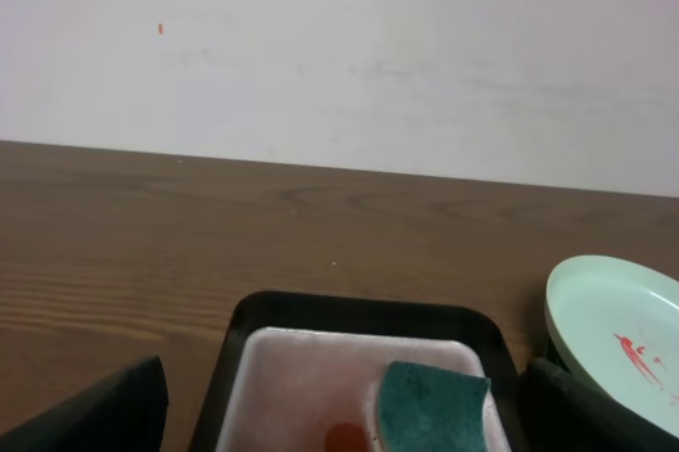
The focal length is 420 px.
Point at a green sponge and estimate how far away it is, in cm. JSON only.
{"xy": [431, 397], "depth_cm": 25.2}
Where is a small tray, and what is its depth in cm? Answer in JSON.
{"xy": [302, 312], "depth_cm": 32.2}
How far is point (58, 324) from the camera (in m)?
0.31
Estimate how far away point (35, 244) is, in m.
0.38
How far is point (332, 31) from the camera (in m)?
0.50
